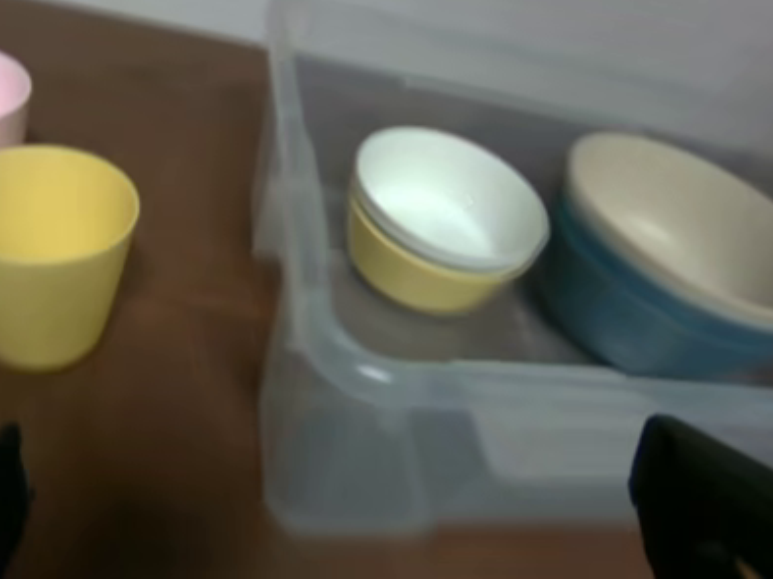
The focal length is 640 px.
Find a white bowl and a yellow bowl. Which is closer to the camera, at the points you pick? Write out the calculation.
White bowl: at (444, 197), depth ~ 43.1 cm
Yellow bowl: at (436, 291), depth ~ 36.6 cm
Depths: 36.6 < 43.1
Closer to the camera: yellow bowl
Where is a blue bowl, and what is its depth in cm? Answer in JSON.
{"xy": [636, 326], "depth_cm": 35.2}
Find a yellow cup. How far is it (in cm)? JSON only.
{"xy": [40, 205], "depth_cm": 30.3}
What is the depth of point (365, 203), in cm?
35.9
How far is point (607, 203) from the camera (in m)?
0.445
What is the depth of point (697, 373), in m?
0.358
